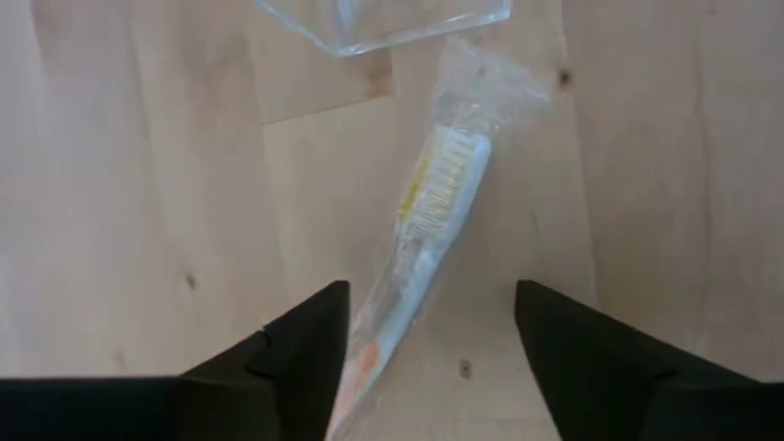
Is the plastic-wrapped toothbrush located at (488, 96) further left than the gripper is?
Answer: nope
